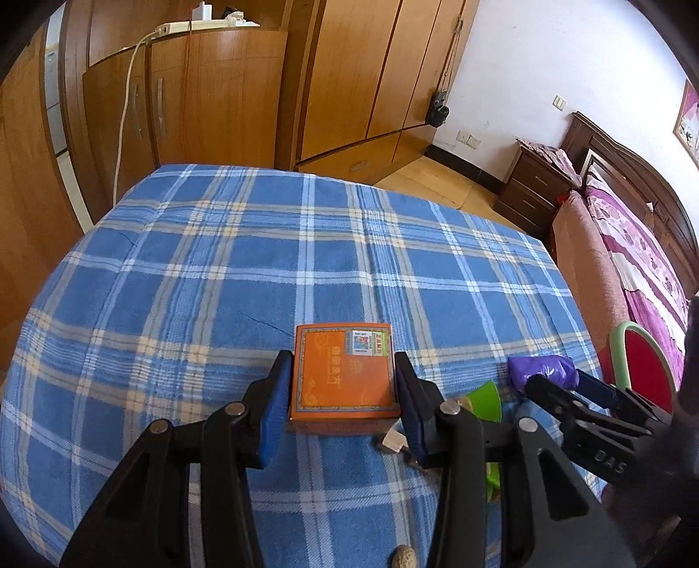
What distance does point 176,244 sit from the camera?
19.1cm

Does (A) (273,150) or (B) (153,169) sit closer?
(B) (153,169)

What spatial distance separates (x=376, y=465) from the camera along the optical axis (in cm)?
12.4

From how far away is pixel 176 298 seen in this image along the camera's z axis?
0.162 m

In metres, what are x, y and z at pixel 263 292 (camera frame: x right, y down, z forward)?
(-0.058, 0.002, 0.181)

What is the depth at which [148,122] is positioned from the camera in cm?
40.8

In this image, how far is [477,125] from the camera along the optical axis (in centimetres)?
155.9

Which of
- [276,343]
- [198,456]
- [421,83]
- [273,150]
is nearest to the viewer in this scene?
[198,456]

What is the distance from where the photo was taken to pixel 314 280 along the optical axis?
7.77 inches

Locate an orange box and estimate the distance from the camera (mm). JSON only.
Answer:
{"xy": [344, 375], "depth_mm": 102}

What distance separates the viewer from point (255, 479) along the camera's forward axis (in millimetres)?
107

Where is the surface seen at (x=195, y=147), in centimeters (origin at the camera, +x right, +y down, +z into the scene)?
(-36.2, -34.1, 50.8)

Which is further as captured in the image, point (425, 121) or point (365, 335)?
point (425, 121)

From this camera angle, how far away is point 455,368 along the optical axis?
0.172 meters

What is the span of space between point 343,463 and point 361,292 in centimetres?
12.0

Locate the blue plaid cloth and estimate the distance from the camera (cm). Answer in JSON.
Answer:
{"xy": [261, 261], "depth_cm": 19.8}

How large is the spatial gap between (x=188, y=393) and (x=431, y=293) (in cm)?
19.1

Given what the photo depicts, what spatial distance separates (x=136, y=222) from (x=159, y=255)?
62 millimetres

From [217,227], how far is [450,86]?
1.975 metres
